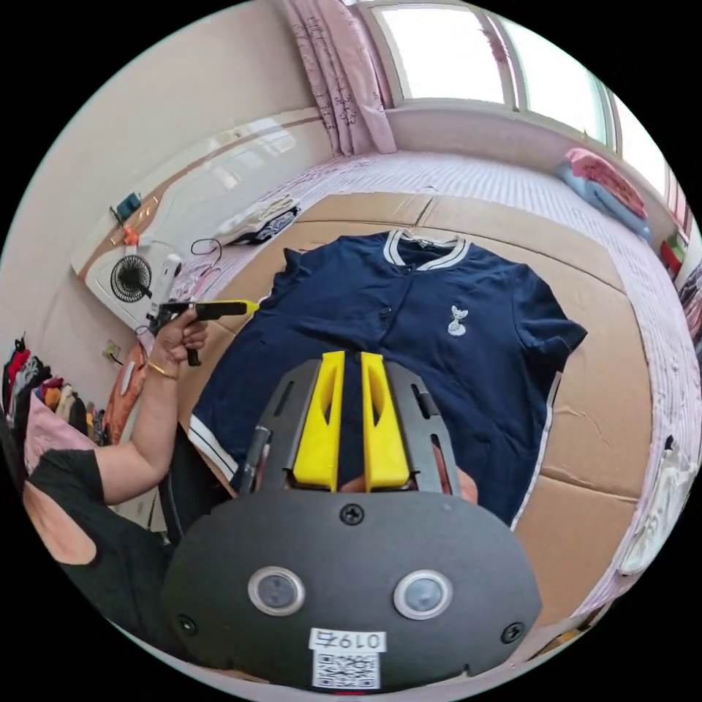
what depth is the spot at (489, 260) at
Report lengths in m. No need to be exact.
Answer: It's about 0.38 m away.
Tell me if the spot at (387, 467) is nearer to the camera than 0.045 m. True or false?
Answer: False.
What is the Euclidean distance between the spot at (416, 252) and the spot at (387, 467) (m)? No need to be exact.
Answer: Approximately 0.49 m.
